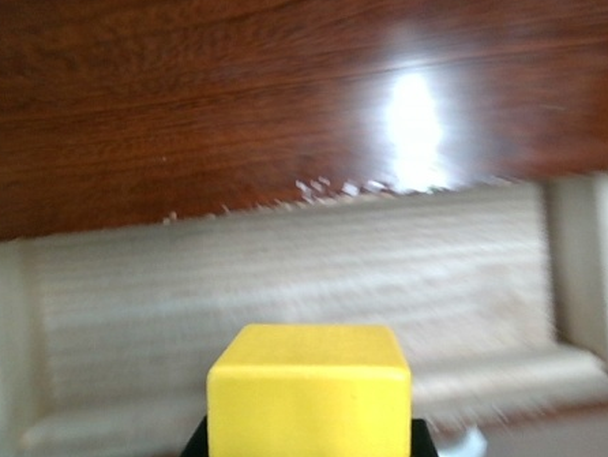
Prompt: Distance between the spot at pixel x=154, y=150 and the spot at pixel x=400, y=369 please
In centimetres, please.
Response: 14.3

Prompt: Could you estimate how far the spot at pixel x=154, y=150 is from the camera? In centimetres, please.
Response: 22.4

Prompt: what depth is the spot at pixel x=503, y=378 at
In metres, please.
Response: 0.271

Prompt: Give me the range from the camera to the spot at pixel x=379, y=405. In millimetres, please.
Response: 129

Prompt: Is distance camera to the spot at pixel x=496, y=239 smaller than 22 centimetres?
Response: Nope

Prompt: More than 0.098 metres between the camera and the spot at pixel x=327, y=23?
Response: Yep

